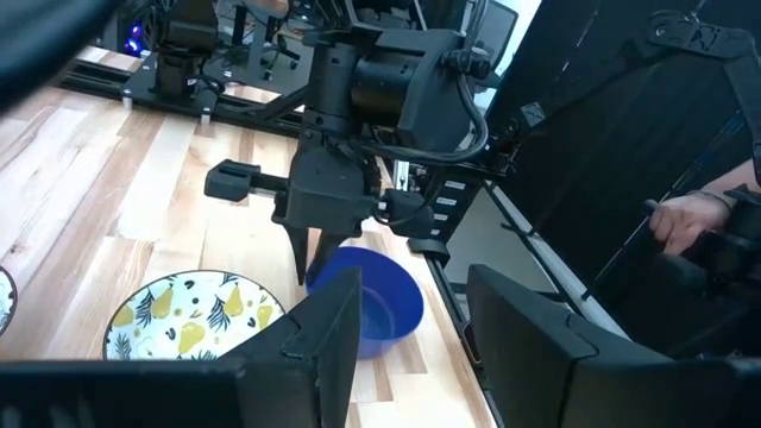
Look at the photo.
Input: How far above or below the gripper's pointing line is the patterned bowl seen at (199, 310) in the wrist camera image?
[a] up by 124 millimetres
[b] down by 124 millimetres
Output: b
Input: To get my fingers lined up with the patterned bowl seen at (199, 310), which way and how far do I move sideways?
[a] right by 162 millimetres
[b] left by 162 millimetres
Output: b
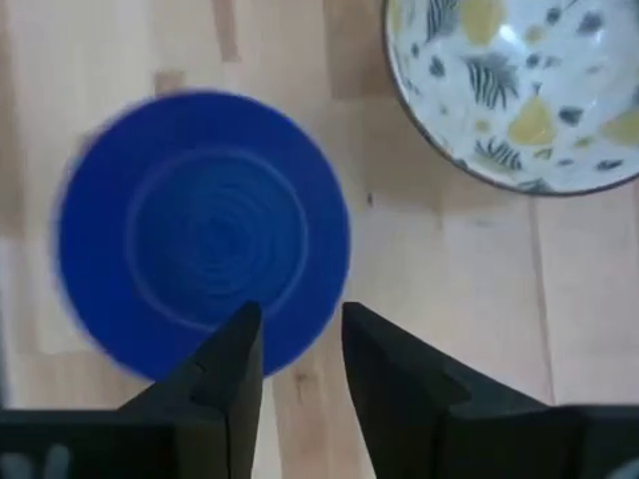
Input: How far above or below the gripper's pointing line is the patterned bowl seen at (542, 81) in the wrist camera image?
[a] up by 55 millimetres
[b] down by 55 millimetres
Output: a
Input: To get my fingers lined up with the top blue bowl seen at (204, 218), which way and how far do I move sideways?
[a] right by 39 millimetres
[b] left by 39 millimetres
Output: b
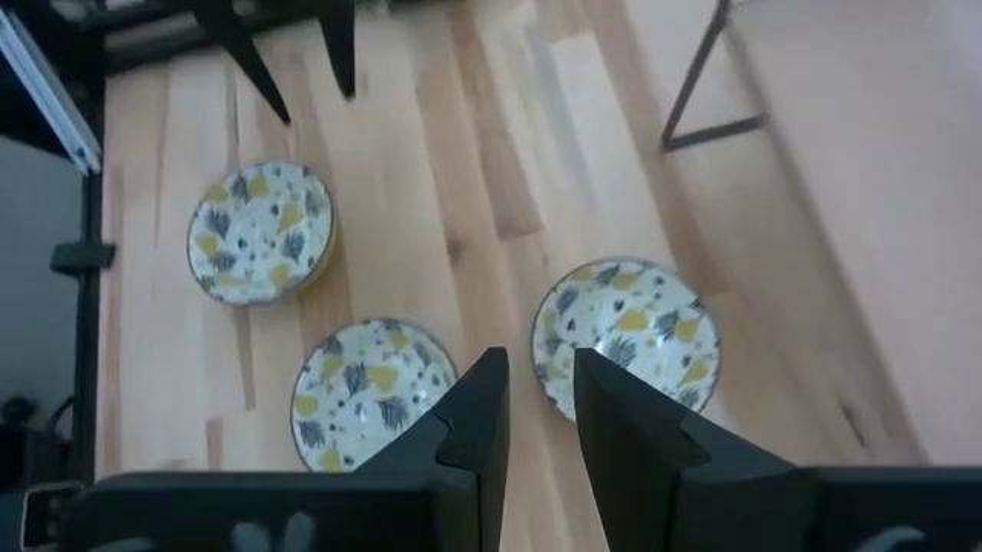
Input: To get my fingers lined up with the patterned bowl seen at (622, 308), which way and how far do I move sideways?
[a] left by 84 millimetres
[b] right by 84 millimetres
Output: b
